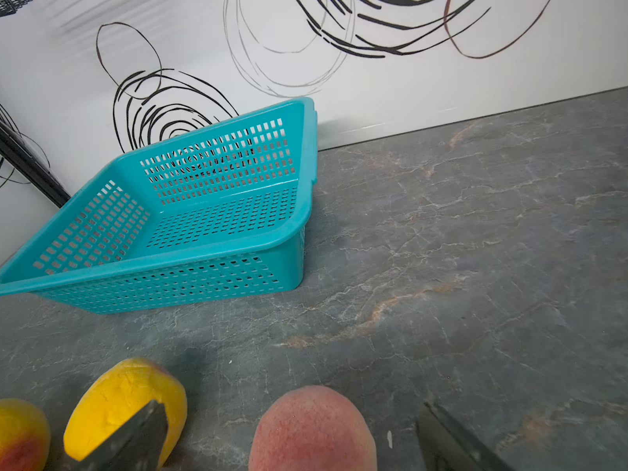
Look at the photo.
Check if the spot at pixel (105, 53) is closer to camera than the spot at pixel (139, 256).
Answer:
No
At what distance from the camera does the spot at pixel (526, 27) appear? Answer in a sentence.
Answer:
The distance from the camera to the spot at pixel (526, 27) is 37.4cm.
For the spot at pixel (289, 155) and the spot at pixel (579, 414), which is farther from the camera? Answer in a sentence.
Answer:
Between the spot at pixel (289, 155) and the spot at pixel (579, 414), the object deeper in the scene is the spot at pixel (289, 155).
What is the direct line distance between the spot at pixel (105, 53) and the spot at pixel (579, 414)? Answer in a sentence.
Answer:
The spot at pixel (105, 53) and the spot at pixel (579, 414) are 72.9cm apart.
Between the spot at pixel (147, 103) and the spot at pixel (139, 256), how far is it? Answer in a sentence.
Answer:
As the crow flies, the spot at pixel (139, 256) to the spot at pixel (147, 103) is 30.6cm.
